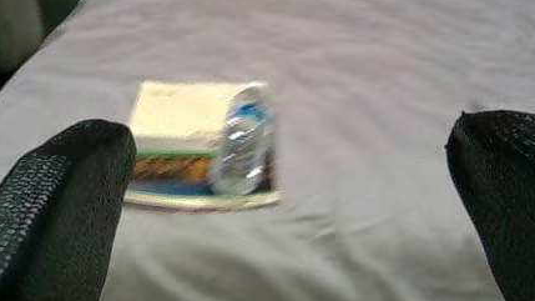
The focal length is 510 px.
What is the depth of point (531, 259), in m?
0.074
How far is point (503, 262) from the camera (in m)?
0.082
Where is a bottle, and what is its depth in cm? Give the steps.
Pixel: (237, 166)
Opposite edges: (221, 137), (267, 144)
Apparent size = √((267 - 221)² + (144 - 137)²) = 47 px
Real size ≈ 5.7 cm
Depth = focal length · real size / apparent size = 510 · 5.7 / 47 = 61.9 cm
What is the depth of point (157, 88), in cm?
78.8
